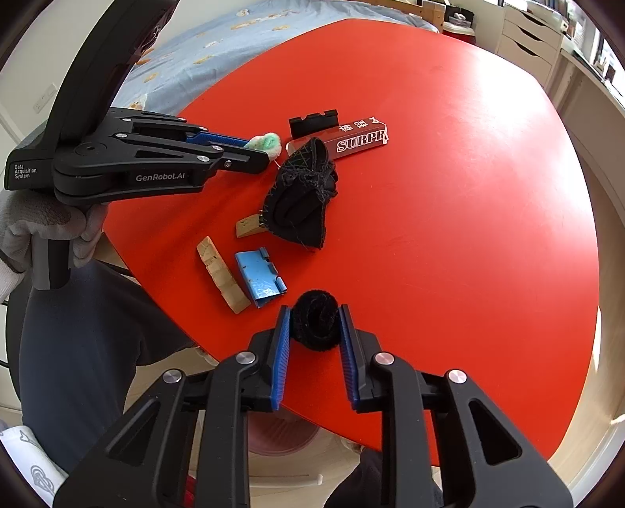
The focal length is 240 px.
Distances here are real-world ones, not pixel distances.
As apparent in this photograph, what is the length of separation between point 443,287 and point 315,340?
0.081m

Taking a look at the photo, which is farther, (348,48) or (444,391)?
(348,48)

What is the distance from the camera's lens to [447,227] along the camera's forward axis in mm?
143

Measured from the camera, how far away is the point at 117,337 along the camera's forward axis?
20.6 centimetres

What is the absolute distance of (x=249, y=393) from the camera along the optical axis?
6.6 centimetres

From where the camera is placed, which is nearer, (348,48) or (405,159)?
(405,159)

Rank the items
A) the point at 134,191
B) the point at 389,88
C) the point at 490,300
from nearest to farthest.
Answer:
the point at 134,191 → the point at 490,300 → the point at 389,88

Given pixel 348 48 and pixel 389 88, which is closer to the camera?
pixel 389 88

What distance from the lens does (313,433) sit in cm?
31.5

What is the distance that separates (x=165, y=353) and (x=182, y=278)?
267 millimetres

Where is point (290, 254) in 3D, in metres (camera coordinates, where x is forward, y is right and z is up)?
(0.148, -0.014, 0.000)

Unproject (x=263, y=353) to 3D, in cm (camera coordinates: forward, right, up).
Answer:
(8.6, -1.9, -3.8)

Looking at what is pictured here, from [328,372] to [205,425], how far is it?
0.081 metres

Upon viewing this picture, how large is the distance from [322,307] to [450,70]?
381 mm

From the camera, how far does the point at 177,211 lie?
17.6cm

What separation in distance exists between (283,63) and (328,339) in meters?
0.367

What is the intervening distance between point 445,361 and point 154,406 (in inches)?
5.37

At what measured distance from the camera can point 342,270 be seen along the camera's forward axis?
0.460ft

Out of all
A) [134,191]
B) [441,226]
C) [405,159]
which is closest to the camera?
[134,191]

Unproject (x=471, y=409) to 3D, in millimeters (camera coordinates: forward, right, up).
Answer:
(54, 52, -50)

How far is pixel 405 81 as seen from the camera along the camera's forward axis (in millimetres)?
224

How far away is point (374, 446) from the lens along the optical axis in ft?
0.316

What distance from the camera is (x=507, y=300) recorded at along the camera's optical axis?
11.7 cm
